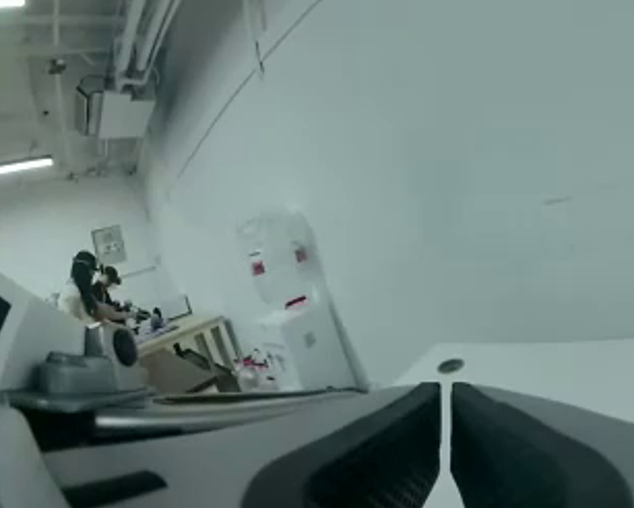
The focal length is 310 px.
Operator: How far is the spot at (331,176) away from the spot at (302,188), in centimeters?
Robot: 24.6 cm.
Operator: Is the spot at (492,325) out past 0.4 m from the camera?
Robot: Yes.
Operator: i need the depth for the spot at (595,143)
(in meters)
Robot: 0.511 m.
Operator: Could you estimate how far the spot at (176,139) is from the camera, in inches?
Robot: 126.9 in.
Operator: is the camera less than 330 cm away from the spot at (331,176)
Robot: Yes.
